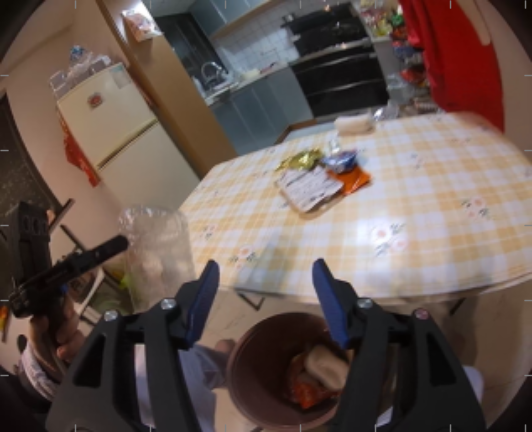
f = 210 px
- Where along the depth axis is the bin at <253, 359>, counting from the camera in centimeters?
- About 38.4 cm.
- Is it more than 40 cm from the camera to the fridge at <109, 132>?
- Yes.
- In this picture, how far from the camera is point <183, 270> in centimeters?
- About 18.6 cm.
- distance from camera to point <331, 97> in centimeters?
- About 183.7 cm.
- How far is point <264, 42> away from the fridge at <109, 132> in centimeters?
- About 235.9 cm.
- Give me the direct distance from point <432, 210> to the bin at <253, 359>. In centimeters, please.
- About 47.9 cm.
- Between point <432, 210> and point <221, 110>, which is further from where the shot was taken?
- Point <221, 110>.
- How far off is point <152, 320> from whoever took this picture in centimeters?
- About 6.6 cm.
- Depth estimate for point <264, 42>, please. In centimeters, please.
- About 202.2 cm.
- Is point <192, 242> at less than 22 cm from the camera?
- No.
